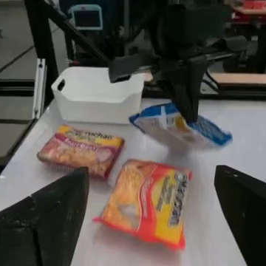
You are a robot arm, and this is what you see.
Please report the distance between the fingertips and the blue-white packet located at 181,126. Answer: 25.2 cm
